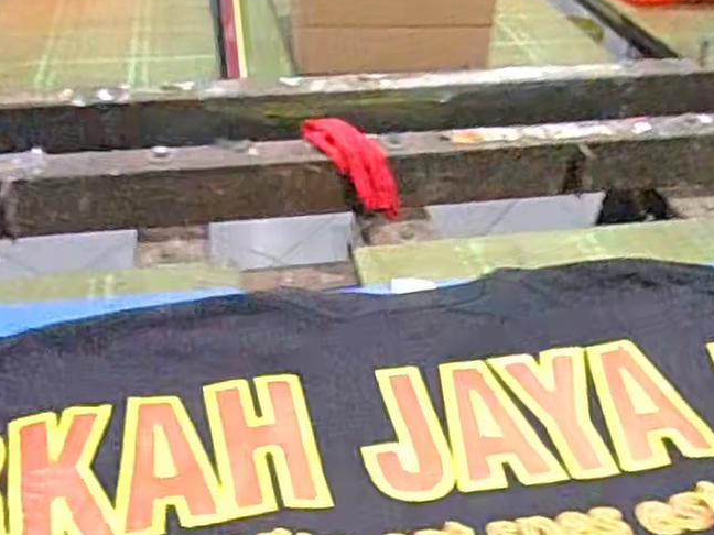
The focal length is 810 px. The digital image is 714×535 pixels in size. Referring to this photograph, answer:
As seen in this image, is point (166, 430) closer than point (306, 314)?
Yes

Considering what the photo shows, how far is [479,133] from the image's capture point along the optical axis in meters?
0.725

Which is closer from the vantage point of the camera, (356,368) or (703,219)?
(356,368)

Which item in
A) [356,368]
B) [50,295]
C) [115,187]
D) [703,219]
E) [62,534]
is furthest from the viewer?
[703,219]

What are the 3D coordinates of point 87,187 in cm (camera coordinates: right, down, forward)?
(-21.6, -6.4, 65.4)

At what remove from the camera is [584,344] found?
54.5 centimetres

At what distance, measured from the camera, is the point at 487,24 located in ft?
2.971

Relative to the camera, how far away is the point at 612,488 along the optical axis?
456 mm

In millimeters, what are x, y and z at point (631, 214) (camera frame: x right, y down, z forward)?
(256, -50, 755)

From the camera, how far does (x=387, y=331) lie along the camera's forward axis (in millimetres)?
551

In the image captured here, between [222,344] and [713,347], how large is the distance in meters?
0.323

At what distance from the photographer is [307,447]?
470mm

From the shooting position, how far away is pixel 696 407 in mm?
500

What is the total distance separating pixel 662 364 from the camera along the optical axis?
528 millimetres

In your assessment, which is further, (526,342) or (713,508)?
(526,342)

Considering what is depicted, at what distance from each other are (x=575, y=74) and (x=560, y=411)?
0.441 meters

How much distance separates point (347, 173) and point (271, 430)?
0.274 meters

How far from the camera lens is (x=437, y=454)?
1.555 feet

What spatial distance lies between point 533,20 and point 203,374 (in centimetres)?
78.5

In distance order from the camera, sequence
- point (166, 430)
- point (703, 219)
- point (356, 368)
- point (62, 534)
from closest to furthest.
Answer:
point (62, 534), point (166, 430), point (356, 368), point (703, 219)

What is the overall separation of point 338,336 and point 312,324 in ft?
0.065

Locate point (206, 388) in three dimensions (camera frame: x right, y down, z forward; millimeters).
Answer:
(-92, 74, 501)

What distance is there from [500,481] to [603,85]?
1.680 feet
